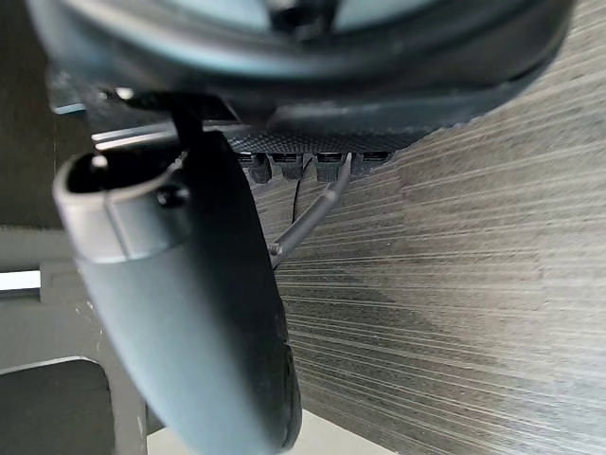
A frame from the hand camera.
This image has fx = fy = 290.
**Question:** Distance from camera: which is greater, the surface at [567, 171] or the surface at [150, 306]?
**Answer:** surface at [567, 171]

**Question:** What's the z-distance of the surface at [580, 211] from the camera? Give it in centimeters.
**Answer:** 43.4

**Question:** Give me the range from the camera to the surface at [539, 383]. Give it in centimeters.
**Answer:** 48.9

**Question:** The surface at [517, 417] is how far from the camera? Give it in centimeters.
**Answer:** 51.4

**Question:** Please tell me the depth of the surface at [505, 154] as seen from the camera. Give it in centimeters.
**Answer:** 49.0

**Question:** Is it more than 84 cm from the camera to the surface at [414, 178]? (yes/no)
**Answer:** no

